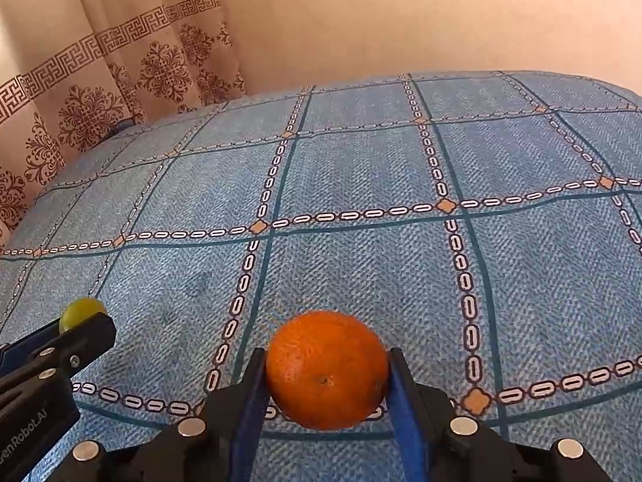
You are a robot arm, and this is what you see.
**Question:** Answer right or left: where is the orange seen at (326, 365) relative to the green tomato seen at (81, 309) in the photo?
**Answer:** right

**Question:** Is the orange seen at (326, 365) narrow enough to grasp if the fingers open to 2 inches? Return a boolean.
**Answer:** true

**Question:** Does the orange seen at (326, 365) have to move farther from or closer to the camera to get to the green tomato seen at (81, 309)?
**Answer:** farther

